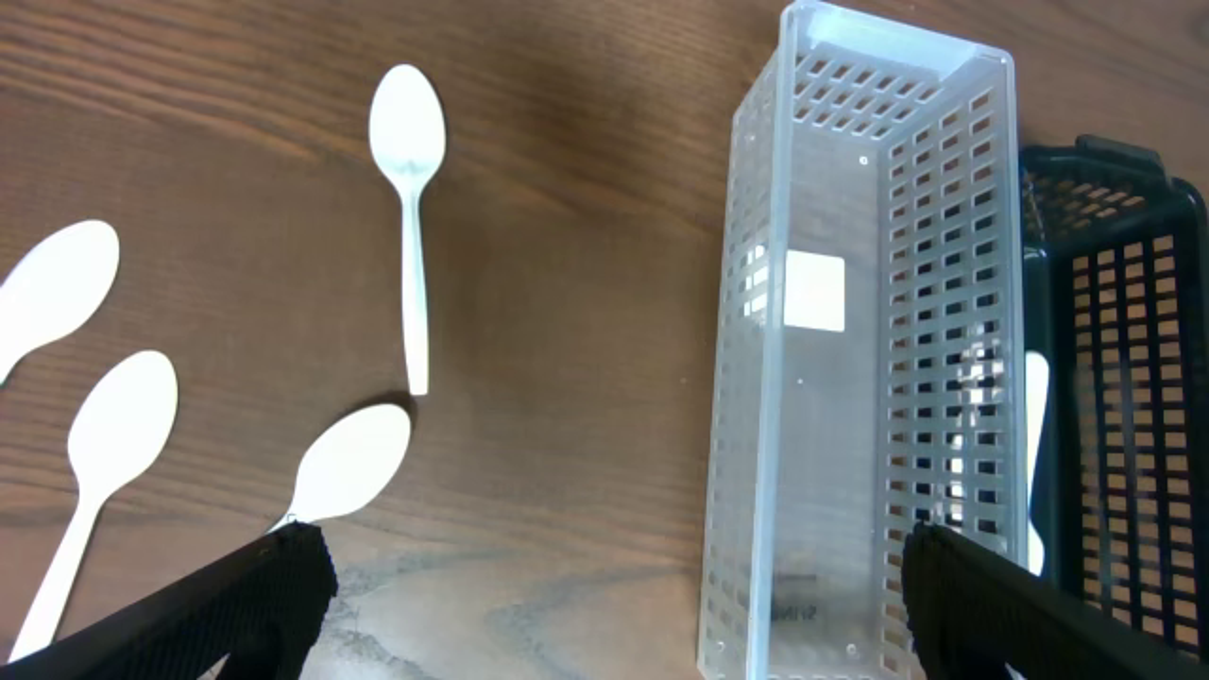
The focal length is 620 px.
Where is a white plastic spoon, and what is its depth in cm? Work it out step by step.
Pixel: (57, 286)
Opposite edges: (17, 266), (78, 328)
Size in pixels = √((78 − 17)² + (328 − 266)²) = 87 px
Actual size ≈ 3.8 cm
Distance from the camera = focal length × actual size ÷ size in pixels = 620 × 3.8 ÷ 87 = 27.1 cm
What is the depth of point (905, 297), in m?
0.355
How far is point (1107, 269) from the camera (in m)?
0.363
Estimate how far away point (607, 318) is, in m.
0.336
